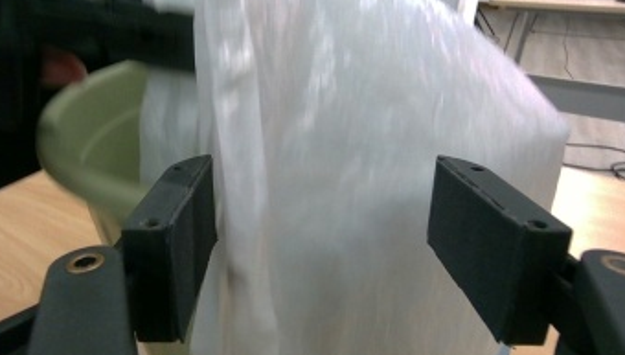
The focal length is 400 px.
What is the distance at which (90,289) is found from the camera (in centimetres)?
6.4

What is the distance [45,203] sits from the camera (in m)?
0.450

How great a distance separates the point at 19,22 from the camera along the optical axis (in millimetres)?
118

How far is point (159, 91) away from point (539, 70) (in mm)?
3584

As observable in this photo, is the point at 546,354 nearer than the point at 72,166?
No

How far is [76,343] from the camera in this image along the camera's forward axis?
58 millimetres

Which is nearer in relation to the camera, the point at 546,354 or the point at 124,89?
the point at 124,89

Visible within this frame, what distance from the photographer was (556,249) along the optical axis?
8.2 centimetres

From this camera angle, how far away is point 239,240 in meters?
0.123

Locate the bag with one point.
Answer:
(340,107)

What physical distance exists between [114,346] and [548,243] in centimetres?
8.0

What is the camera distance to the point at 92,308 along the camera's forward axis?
0.062 metres

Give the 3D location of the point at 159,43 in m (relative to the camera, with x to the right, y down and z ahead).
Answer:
(-0.058, -0.051, 0.146)

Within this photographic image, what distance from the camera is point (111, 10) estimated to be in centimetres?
13.5

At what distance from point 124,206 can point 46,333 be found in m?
0.077

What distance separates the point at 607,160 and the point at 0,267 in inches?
90.53

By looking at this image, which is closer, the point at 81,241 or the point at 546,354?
the point at 546,354

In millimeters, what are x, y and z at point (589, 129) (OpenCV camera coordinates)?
(1482, -260, 2220)
